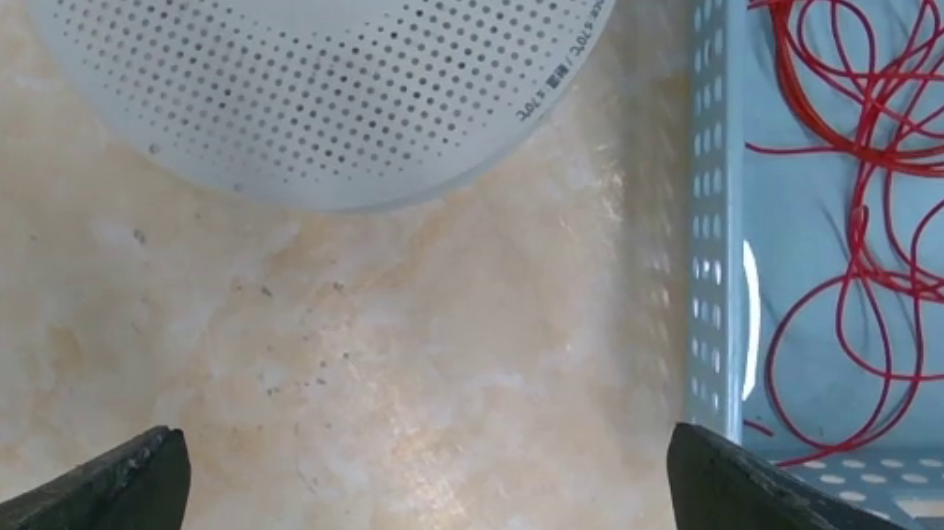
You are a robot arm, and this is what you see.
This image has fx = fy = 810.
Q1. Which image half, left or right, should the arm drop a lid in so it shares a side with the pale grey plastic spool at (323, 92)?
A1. Left

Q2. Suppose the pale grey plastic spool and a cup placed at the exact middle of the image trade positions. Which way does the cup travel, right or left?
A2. Left

